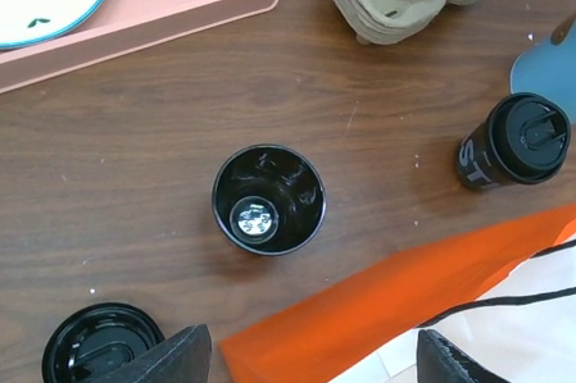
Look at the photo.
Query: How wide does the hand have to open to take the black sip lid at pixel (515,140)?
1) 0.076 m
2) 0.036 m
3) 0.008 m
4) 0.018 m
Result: 1
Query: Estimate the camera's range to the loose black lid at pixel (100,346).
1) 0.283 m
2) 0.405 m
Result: 2
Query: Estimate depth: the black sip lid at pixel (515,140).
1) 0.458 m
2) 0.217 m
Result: 1
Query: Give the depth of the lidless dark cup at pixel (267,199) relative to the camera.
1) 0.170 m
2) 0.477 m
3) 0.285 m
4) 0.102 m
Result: 2
